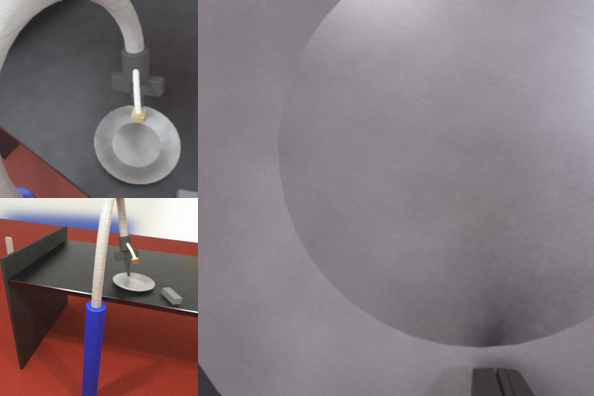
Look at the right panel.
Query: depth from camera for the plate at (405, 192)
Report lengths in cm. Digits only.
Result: 12.1
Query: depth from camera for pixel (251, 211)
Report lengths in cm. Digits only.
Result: 13.1
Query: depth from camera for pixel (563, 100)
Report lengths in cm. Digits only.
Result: 10.9
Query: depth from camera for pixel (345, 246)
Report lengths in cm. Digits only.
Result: 12.7
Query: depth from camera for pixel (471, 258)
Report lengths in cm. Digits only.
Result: 11.7
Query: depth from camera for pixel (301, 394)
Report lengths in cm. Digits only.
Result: 12.0
